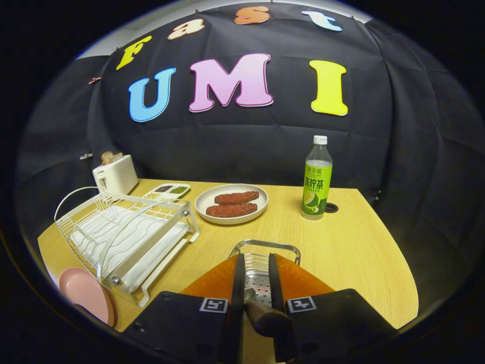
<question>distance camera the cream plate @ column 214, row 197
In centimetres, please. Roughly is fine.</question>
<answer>Approx. 49 cm.</answer>
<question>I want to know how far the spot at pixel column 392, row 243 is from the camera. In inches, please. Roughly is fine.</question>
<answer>Approx. 8 in.</answer>
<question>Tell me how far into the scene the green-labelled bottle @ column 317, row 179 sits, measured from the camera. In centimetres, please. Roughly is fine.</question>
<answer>Approx. 32 cm.</answer>
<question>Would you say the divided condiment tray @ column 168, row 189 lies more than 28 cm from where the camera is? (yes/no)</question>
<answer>Yes.</answer>
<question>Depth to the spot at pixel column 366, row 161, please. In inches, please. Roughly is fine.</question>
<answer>Approx. 22 in.</answer>
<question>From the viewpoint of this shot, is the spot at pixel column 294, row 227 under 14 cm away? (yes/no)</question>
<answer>No.</answer>
